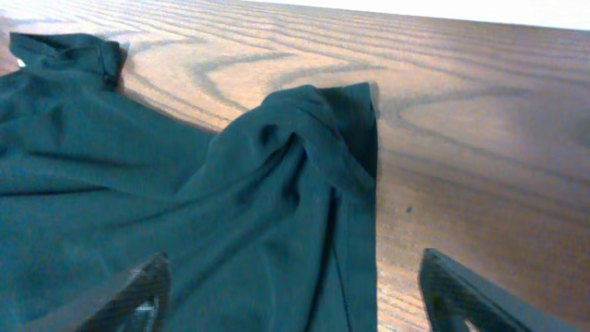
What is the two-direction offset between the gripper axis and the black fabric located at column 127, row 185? left by 6.2 in, down by 2.6 in
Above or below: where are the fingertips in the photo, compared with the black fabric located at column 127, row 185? below
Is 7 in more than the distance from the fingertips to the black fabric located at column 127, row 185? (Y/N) N
